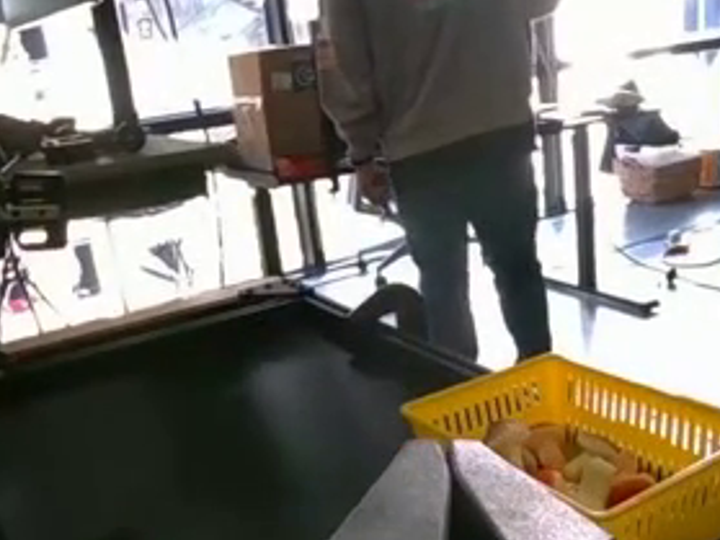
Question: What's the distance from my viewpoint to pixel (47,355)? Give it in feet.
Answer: 2.6 feet

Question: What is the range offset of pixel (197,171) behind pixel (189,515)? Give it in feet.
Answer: 3.2 feet

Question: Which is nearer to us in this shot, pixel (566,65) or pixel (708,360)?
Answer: pixel (708,360)

